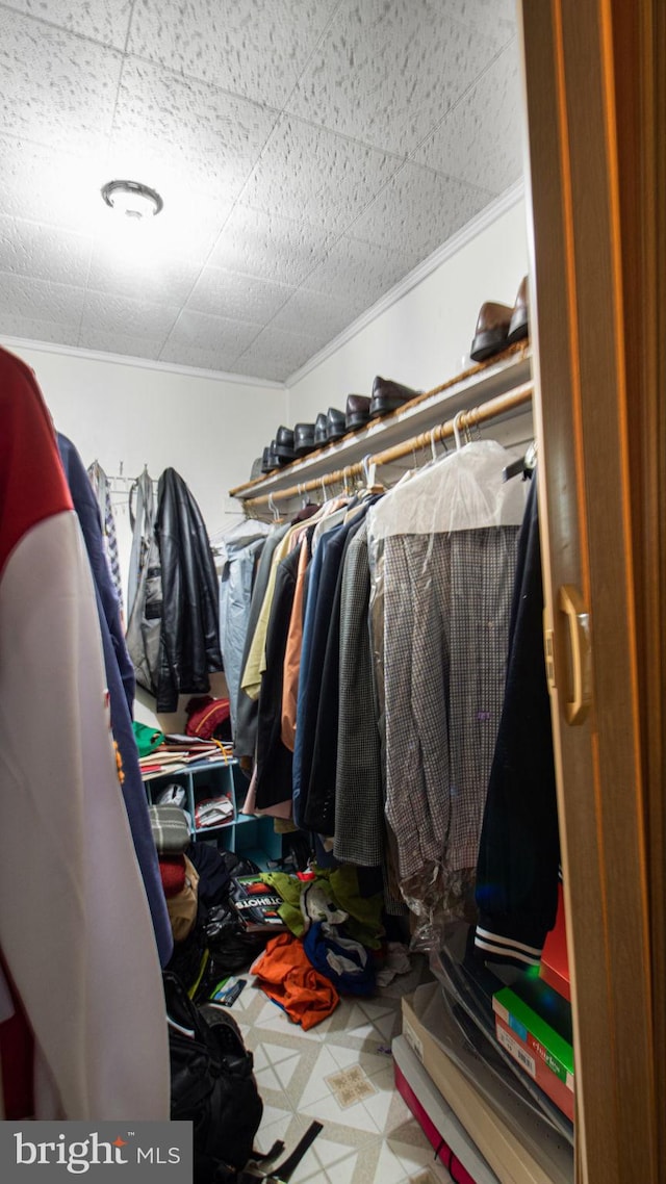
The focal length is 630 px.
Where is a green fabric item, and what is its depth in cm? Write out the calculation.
Pixel: (338, 899)
Edge pixels: (263, 877), (381, 919)
Apparent span = √((381 - 263)² + (919 - 877)²) = 125 px
Physical span ≈ 37.5 cm
Depth = focal length × physical span / apparent span = 630 × 37.5 / 125 = 189.0 cm
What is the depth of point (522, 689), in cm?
93.4
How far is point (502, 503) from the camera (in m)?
1.187
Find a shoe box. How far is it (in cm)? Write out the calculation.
Pixel: (538, 1037)
Edge pixels: (515, 983), (572, 1121)
Apparent span = √((572 - 515)² + (1121 - 983)²) = 149 px
Physical span ≈ 26.2 cm
Depth = focal length × physical span / apparent span = 630 × 26.2 / 149 = 110.8 cm
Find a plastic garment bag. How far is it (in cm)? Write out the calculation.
Pixel: (443, 664)
Edge pixels: (429, 945), (458, 452)
Apparent span = √((458 - 429)² + (945 - 452)²) = 494 px
Physical span ≈ 94.1 cm
Depth = focal length × physical span / apparent span = 630 × 94.1 / 494 = 120.0 cm
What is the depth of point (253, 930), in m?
1.982
